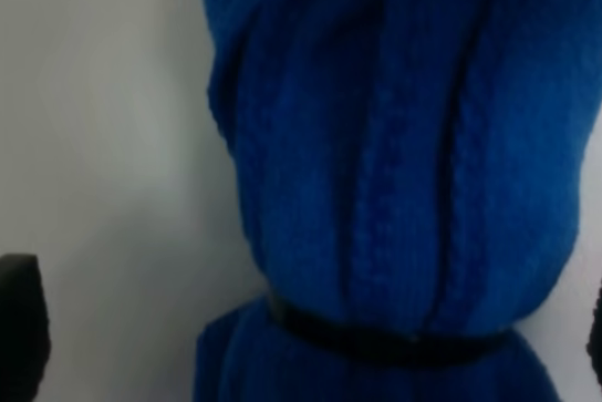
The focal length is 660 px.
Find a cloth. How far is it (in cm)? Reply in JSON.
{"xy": [421, 124], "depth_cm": 8.9}
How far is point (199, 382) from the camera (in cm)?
12.4
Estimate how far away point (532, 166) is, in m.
0.09
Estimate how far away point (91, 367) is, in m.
0.16
